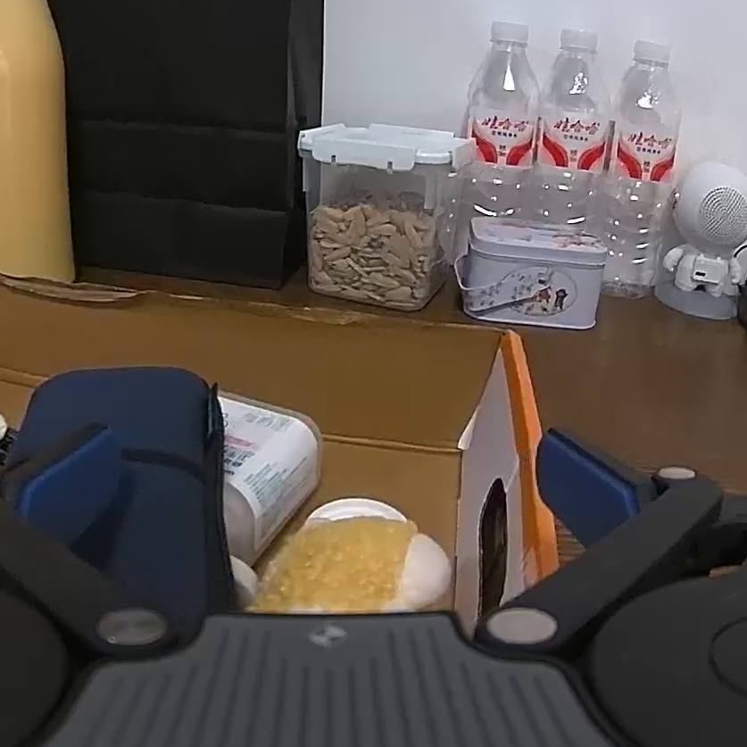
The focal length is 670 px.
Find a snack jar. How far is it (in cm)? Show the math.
Location: (380, 188)
Edges: (307, 199), (452, 226)
Span in the image = sqrt((452 - 307)^2 + (226 - 199)^2) = 147 px
True span ≈ 11.2 cm
Depth = focal length * true span / span in the image = 670 * 11.2 / 147 = 51.0 cm
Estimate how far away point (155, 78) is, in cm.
51.3
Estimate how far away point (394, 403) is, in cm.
31.6
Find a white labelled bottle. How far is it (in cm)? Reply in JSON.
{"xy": [648, 107], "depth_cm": 50.9}
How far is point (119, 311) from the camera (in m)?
0.33
